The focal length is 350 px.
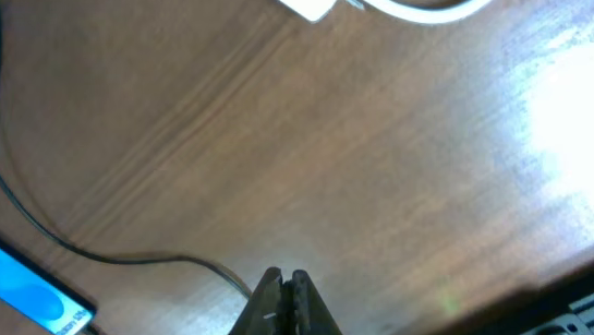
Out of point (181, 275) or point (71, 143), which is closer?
point (71, 143)

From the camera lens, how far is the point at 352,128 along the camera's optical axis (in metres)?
0.28

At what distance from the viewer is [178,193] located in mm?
327

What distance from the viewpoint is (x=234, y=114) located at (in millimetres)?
289

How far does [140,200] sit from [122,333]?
190mm

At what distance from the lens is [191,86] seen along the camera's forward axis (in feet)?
0.93

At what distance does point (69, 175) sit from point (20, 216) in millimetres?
88

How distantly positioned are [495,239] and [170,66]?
31.0cm

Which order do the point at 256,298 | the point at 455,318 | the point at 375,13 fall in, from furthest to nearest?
the point at 455,318 → the point at 375,13 → the point at 256,298

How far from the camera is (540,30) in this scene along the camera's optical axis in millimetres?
240

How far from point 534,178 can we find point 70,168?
16.02 inches

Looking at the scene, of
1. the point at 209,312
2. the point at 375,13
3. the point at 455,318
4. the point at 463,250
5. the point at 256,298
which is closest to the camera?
the point at 256,298

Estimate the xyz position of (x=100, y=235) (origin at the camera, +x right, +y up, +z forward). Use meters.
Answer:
(-0.201, -0.069, 0.358)

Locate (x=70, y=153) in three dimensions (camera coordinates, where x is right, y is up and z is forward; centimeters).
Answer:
(-21.1, 1.3, 32.3)

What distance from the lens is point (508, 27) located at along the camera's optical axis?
0.24 m

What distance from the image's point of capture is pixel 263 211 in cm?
32.4

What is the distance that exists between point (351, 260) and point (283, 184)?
0.321ft

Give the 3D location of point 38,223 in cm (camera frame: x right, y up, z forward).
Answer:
(-26.9, -5.8, 36.2)

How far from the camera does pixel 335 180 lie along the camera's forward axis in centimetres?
30.4

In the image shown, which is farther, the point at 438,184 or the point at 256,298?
the point at 438,184

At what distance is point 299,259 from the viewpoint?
0.34m

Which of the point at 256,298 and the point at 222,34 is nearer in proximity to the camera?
the point at 256,298

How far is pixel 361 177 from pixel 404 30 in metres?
0.12
